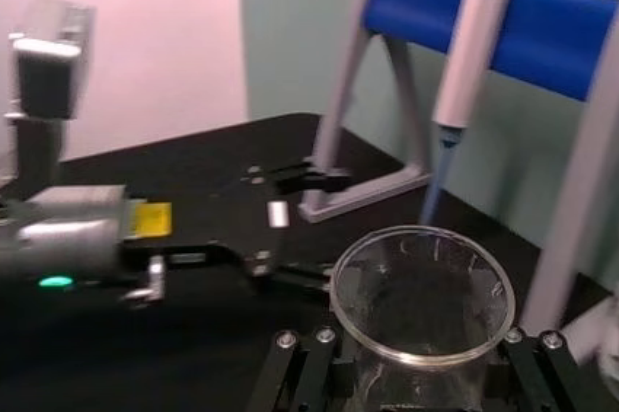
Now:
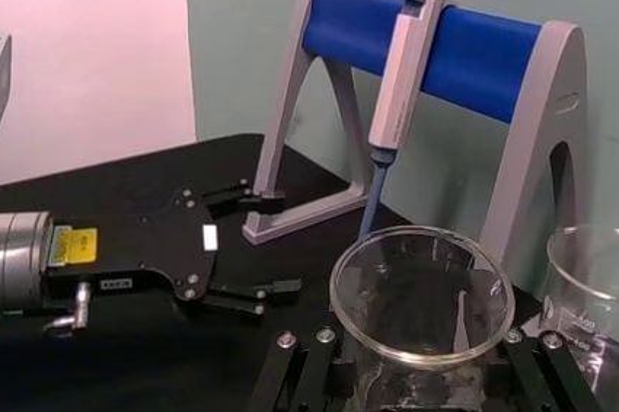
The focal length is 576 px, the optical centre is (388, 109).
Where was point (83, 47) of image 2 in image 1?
[141, 26]
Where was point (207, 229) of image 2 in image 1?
[273, 205]
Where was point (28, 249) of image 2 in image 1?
[106, 221]
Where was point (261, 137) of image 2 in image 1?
[316, 116]
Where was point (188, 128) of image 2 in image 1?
[239, 107]
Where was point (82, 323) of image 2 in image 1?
[159, 295]
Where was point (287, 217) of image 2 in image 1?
[343, 197]
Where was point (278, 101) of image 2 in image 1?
[338, 79]
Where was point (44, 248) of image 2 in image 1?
[121, 220]
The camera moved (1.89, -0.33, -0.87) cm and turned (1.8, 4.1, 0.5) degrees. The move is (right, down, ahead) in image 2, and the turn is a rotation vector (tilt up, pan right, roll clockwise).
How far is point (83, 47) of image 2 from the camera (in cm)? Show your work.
Match in image 1: (141, 26)
Lens distortion: small
Corrected for the turn = (141, 26) rotated by (-1.8, -4.1, -0.5) degrees = (91, 44)
Parallax in x = 91 - 83 = 8 px, too small to triangulate
Estimated depth ~ 97.6 cm
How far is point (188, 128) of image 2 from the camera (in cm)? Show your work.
Match in image 1: (239, 107)
Lens distortion: small
Corrected for the turn = (239, 107) rotated by (-1.8, -4.1, -0.5) degrees = (194, 127)
Parallax in x = 194 - 188 = 6 px, too small to triangulate
Estimated depth ~ 113.6 cm
